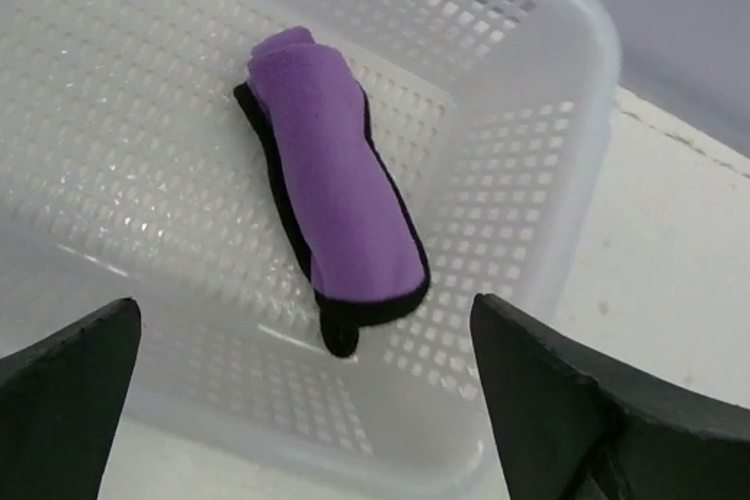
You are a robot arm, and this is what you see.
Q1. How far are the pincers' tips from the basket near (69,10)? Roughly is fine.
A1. Approximately 0.25 metres

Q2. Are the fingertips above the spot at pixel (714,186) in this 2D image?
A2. No

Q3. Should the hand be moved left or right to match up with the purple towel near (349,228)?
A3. Right

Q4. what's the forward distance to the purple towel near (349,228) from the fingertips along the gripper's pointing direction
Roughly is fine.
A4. Approximately 0.11 metres

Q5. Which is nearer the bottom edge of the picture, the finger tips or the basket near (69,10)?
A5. The finger tips

